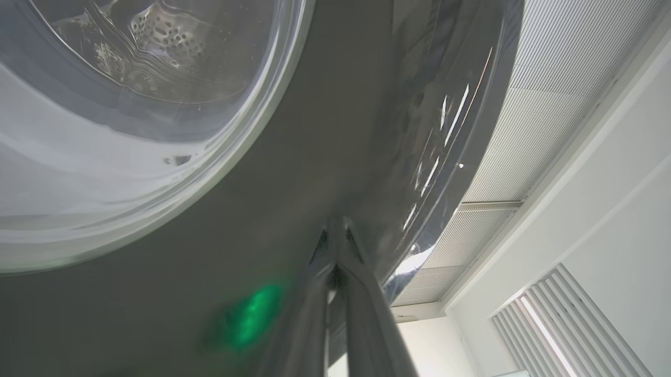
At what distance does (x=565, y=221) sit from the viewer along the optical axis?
191.7 cm

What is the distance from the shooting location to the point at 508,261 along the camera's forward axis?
2.329 meters

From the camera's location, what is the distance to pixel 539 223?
2108 millimetres

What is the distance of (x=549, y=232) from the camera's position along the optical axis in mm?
2023

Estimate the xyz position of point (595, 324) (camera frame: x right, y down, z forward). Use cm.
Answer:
(184.1, 87.7, 169.9)

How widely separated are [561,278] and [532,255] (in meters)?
0.260

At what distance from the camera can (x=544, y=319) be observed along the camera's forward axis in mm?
2022

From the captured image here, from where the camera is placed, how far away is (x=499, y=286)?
240.2 centimetres

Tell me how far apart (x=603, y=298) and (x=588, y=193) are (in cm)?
74.6

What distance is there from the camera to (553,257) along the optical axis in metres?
1.983

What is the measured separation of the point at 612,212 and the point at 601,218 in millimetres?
78

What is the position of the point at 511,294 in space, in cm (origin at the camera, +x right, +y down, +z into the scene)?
(160.5, 85.3, 228.3)

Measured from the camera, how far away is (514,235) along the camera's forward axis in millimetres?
2303

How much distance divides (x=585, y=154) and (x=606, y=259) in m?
0.768

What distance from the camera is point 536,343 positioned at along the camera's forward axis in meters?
2.052

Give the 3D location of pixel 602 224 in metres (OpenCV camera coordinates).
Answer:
(1.873, 0.167, 1.703)
